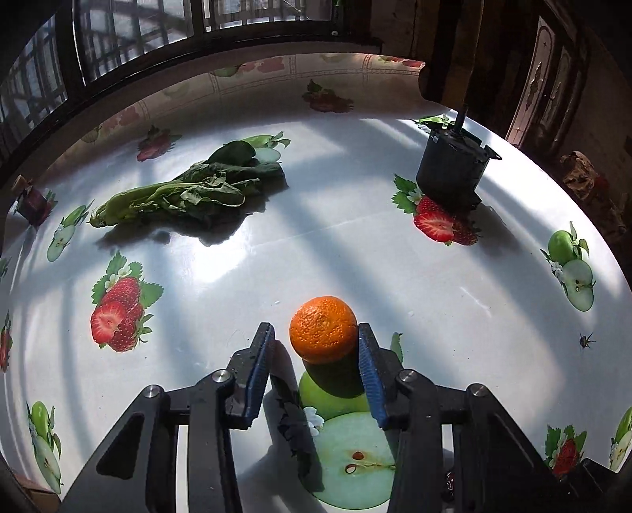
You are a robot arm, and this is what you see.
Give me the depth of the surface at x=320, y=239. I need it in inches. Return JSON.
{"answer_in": 6.4}
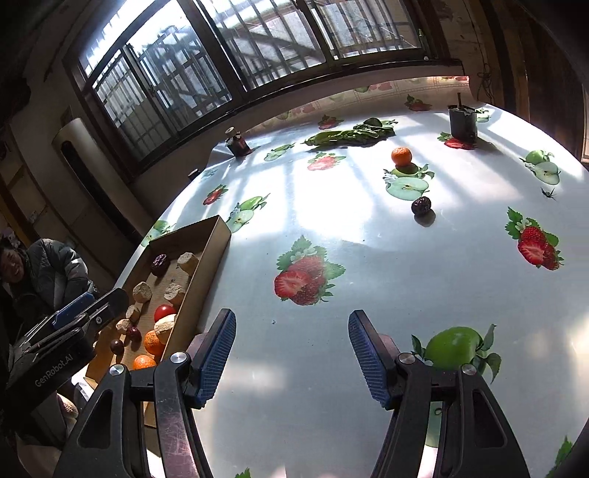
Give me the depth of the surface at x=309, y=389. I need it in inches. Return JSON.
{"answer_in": 5.8}
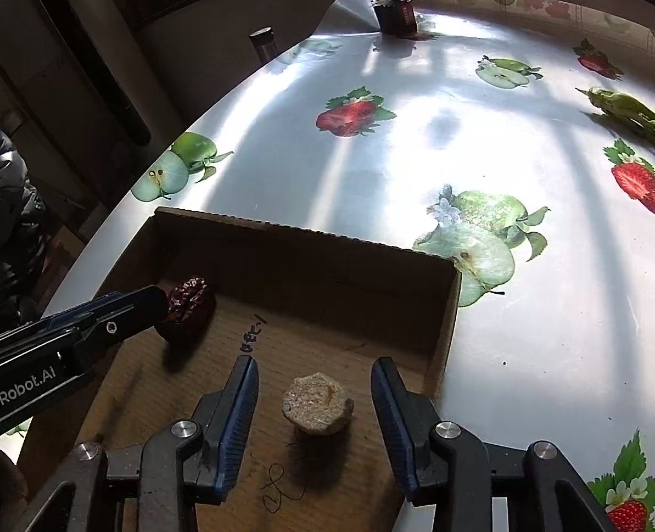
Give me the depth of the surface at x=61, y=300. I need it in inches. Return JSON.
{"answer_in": 8.3}
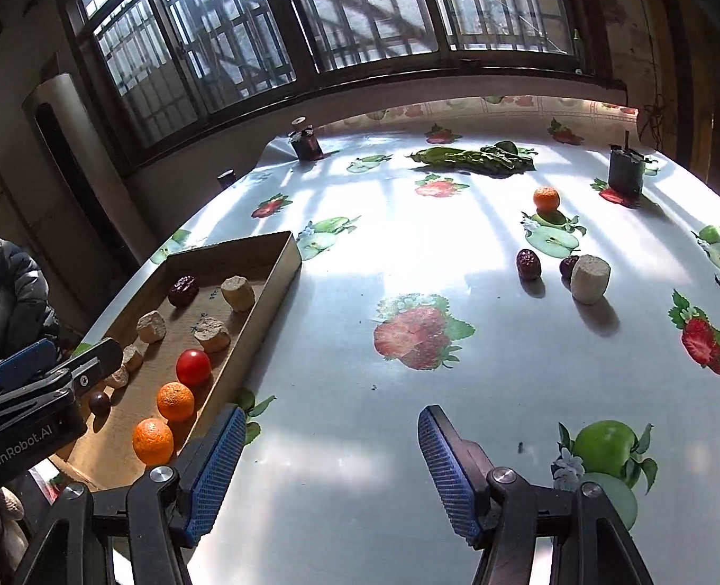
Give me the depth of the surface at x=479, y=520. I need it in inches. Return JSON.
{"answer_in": 2.4}
